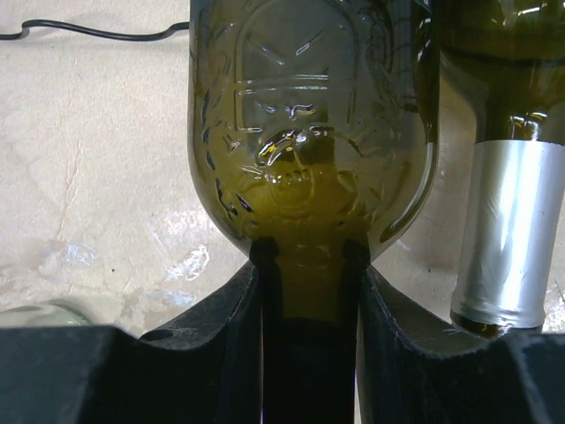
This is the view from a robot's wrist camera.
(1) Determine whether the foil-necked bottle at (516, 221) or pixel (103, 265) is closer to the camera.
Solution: the foil-necked bottle at (516, 221)
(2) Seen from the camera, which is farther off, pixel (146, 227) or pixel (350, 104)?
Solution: pixel (146, 227)
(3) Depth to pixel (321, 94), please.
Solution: 4 inches
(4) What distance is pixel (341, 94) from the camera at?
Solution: 4 inches
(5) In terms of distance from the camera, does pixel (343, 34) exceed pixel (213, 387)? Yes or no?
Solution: yes
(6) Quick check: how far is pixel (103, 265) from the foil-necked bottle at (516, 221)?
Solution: 9 inches
